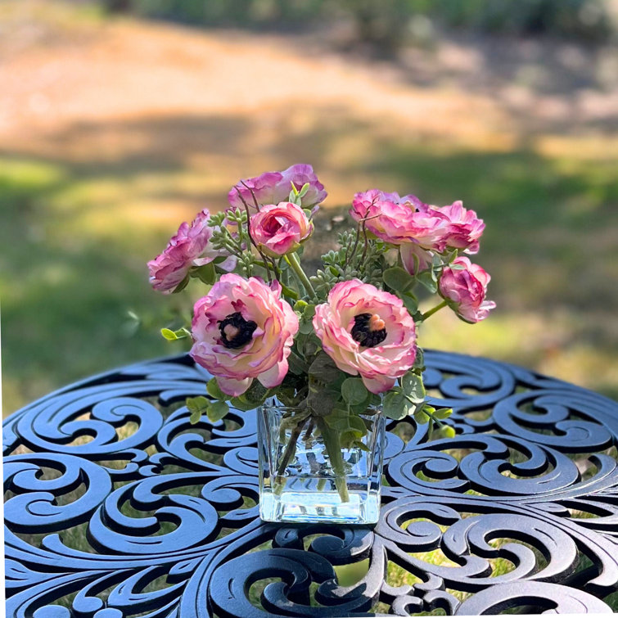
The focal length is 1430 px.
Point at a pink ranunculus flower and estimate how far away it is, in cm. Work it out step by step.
Position in the image: (244, 333)
Edges: (239, 276), (247, 387)
Span in pixels = √((247 - 239)² + (387 - 276)²) = 111 px
Actual span ≈ 8.7 cm
Depth = focal length · actual span / span in pixels = 1430 · 8.7 / 111 = 112.1 cm
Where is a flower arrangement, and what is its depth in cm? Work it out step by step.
Position in the image: (325, 309)
Edges: (158, 290), (492, 302)
Span in pixels = √((492 - 158)² + (302 - 290)²) = 334 px
Actual span ≈ 27.2 cm
Depth = focal length · actual span / span in pixels = 1430 · 27.2 / 334 = 116.5 cm
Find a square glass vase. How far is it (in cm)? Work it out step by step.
Position in the image: (314, 472)
Edges: (259, 456), (380, 490)
Span in pixels = √((380 - 259)² + (490 - 456)²) = 126 px
Actual span ≈ 11.0 cm
Depth = focal length · actual span / span in pixels = 1430 · 11.0 / 126 = 124.8 cm
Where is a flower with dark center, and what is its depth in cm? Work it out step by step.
Position in the image: (367, 333)
Edges: (331, 289), (400, 376)
Span in pixels = √((400 - 331)² + (376 - 289)²) = 111 px
Actual span ≈ 8.7 cm
Depth = focal length · actual span / span in pixels = 1430 · 8.7 / 111 = 112.1 cm
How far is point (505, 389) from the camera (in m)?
1.60
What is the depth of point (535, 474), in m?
1.38
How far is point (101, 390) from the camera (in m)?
1.59
